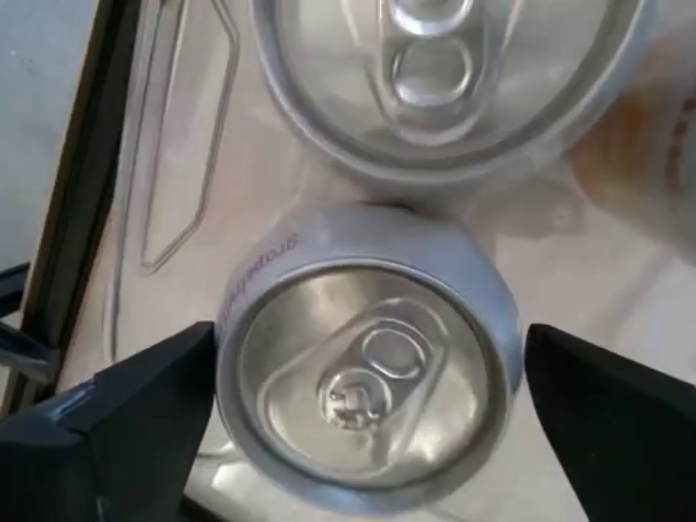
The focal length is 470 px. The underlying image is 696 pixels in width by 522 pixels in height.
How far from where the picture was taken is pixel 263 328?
0.302 ft

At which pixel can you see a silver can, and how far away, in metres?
(371,373), 0.093 metres

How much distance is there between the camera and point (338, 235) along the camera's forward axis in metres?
0.093

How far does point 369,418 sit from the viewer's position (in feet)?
0.312

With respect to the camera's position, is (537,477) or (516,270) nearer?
(516,270)

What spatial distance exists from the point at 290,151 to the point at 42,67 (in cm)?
129.5

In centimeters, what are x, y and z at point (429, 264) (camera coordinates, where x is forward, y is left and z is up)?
(9.0, -1.5, -0.1)

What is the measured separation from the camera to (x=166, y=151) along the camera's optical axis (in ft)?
0.721

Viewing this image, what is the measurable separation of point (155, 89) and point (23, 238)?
1.395 metres

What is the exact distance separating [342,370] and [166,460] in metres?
0.036

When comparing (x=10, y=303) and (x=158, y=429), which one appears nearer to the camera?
(x=158, y=429)

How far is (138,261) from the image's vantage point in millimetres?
239

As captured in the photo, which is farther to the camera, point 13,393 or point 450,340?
point 13,393

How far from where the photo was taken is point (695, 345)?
19.6cm

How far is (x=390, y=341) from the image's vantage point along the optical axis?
0.091 m

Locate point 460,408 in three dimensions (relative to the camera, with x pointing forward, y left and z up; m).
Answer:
(0.095, -0.022, -0.029)

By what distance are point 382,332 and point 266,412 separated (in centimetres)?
3.0

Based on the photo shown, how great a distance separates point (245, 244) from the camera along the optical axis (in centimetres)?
22.4
